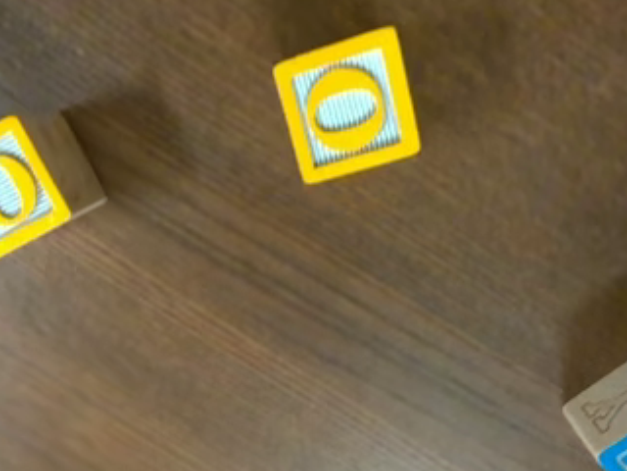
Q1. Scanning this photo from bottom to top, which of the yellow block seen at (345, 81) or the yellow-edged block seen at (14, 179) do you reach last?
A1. the yellow block

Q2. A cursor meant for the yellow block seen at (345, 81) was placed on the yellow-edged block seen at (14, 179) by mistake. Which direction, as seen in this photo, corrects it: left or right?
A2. right

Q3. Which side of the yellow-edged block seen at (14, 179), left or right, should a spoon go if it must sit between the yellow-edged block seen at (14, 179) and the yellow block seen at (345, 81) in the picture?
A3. right

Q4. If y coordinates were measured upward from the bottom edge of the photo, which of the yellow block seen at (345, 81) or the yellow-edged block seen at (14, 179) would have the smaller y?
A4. the yellow-edged block

